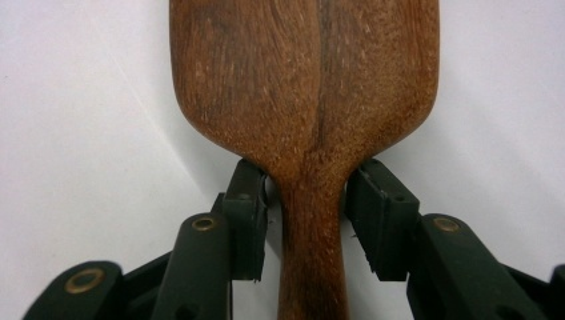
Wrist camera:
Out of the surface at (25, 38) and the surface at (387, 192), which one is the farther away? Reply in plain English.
Of the two, the surface at (25, 38) and the surface at (387, 192), the farther is the surface at (25, 38).
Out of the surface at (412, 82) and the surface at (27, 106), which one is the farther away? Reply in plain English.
Of the two, the surface at (412, 82) and the surface at (27, 106), the farther is the surface at (27, 106).
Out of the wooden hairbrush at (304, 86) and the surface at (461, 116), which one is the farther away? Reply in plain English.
Of the two, the wooden hairbrush at (304, 86) and the surface at (461, 116), the farther is the surface at (461, 116).
